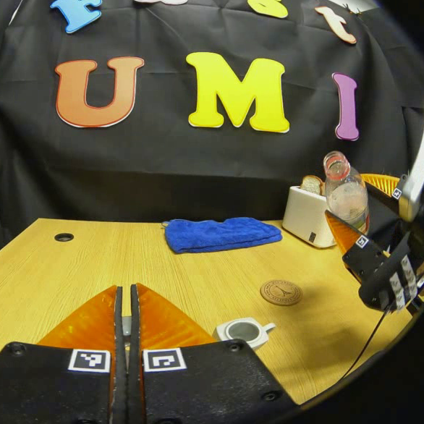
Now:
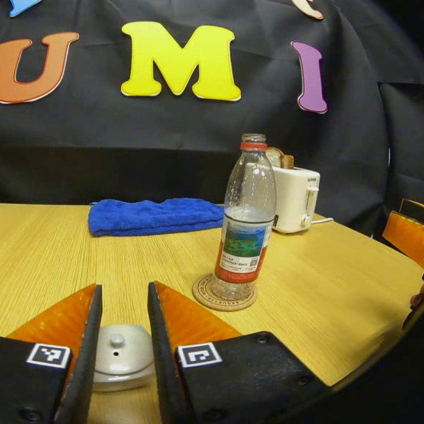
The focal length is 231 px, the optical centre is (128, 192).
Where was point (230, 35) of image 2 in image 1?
[281, 68]
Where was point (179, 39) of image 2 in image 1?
[237, 72]
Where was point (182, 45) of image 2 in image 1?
[241, 78]
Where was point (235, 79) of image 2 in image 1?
[285, 113]
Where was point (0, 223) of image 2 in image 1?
[86, 242]
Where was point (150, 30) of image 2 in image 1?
[212, 62]
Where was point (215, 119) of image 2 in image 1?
[267, 149]
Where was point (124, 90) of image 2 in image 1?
[192, 121]
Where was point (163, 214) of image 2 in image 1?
[227, 233]
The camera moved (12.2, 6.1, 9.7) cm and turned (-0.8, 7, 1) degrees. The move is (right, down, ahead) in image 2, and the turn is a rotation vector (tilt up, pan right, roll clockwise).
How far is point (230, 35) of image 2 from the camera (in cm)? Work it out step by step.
Match in image 1: (281, 68)
Lens distortion: too large to triangulate
Depth ≈ 51.8 cm
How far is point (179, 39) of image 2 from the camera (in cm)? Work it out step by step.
Match in image 1: (237, 72)
Lens distortion: too large to triangulate
Depth ≈ 54.6 cm
